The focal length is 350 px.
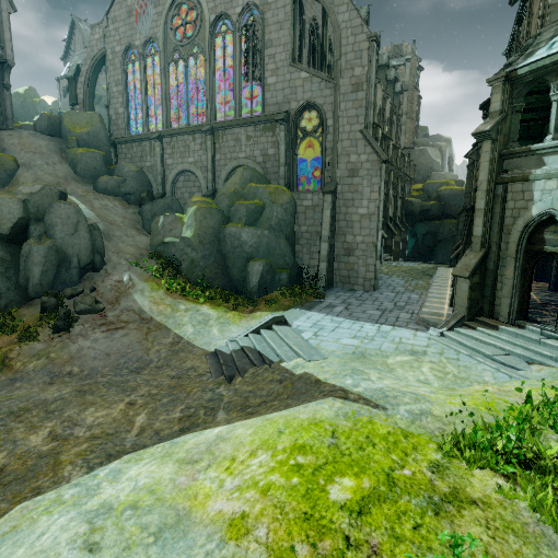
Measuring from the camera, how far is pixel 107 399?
10402mm

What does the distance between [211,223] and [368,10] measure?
99.8 feet

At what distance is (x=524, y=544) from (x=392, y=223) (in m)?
39.3

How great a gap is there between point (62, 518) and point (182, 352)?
359 inches

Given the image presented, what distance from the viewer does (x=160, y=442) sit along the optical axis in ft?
28.3

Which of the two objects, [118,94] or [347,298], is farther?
[118,94]

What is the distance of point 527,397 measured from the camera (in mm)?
5499

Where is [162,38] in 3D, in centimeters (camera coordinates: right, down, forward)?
(-867, -1780, 2501)

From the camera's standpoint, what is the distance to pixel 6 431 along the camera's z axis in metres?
8.64

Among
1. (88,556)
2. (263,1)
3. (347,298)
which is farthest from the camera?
(263,1)

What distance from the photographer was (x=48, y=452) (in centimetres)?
786

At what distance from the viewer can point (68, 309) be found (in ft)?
51.9

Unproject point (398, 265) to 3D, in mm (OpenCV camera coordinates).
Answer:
(10570, -1246, 31978)

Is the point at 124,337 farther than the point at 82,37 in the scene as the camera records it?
No

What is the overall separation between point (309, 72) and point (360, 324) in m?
15.4

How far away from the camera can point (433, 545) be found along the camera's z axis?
396 cm

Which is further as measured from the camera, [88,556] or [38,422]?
[38,422]

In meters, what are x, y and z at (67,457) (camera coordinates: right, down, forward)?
(-4.69, 3.95, 7.53)

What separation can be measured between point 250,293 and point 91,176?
53.6ft

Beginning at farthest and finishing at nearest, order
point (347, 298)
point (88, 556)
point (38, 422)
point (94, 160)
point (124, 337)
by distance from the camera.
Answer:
point (94, 160), point (347, 298), point (124, 337), point (38, 422), point (88, 556)

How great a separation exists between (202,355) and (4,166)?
20.0 m

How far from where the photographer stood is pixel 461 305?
14.0 meters

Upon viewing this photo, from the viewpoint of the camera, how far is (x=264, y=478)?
17.2 feet
